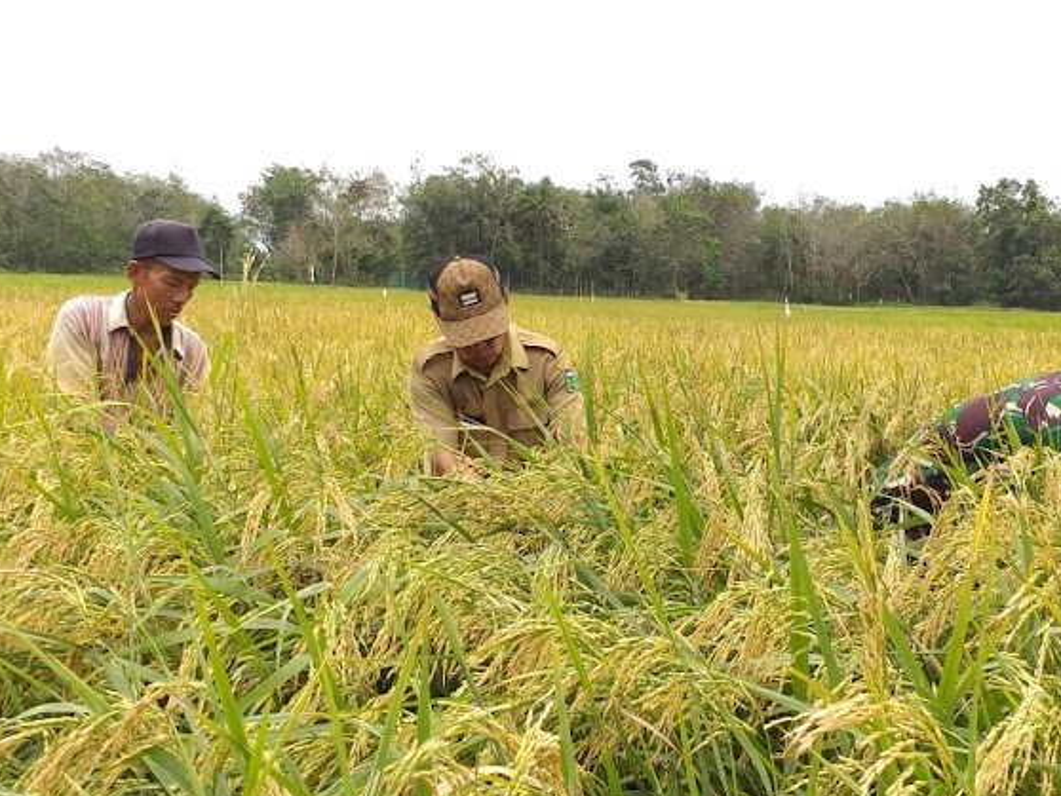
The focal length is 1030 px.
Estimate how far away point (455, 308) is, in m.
2.61
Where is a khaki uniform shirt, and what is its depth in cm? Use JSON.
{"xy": [497, 398], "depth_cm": 297.1}
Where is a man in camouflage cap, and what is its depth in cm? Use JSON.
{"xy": [1041, 420], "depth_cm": 237.3}
